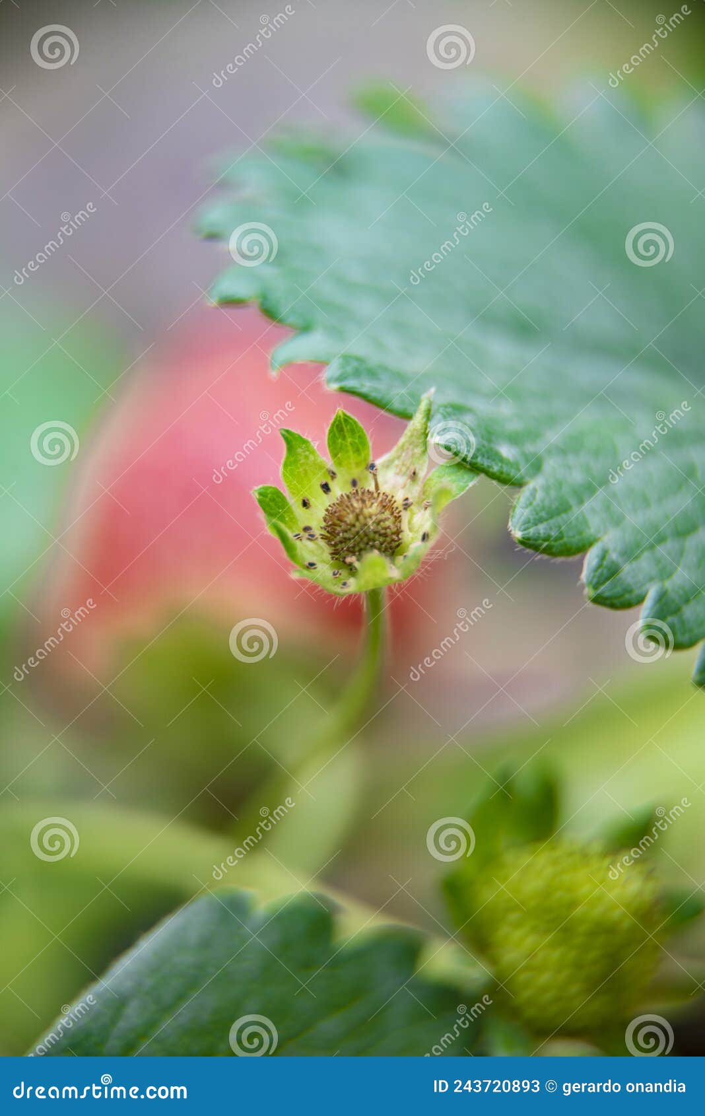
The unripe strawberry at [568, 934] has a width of 0.014 m.
